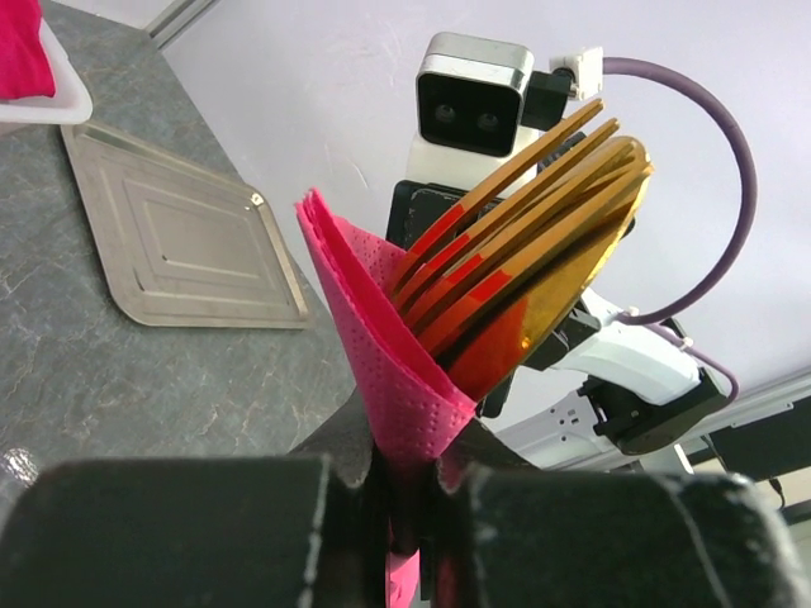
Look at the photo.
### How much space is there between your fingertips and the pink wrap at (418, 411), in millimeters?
69 mm, roughly.

